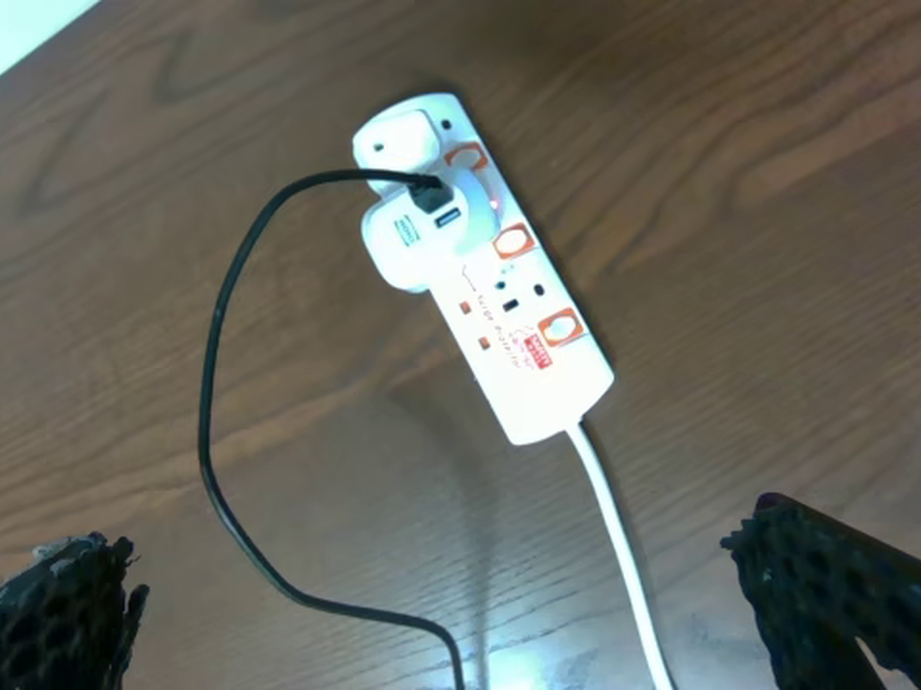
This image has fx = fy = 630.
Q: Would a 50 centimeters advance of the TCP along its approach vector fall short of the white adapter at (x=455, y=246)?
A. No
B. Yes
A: A.
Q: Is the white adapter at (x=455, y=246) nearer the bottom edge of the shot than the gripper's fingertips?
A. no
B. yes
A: A.
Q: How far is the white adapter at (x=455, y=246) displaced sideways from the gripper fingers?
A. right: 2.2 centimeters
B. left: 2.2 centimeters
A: A.
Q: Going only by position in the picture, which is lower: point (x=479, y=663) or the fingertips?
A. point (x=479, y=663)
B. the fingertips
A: A.
